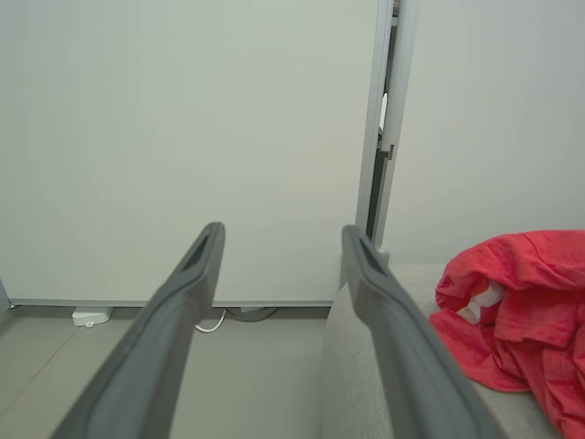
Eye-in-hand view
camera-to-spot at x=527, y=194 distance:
70.9 cm.
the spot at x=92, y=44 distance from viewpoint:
56.0 cm.
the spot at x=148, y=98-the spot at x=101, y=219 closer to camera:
The spot at x=148, y=98.
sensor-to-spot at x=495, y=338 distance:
28.7 cm.
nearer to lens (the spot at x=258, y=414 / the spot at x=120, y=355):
The spot at x=120, y=355.
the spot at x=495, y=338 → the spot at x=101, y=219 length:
78.6 cm.
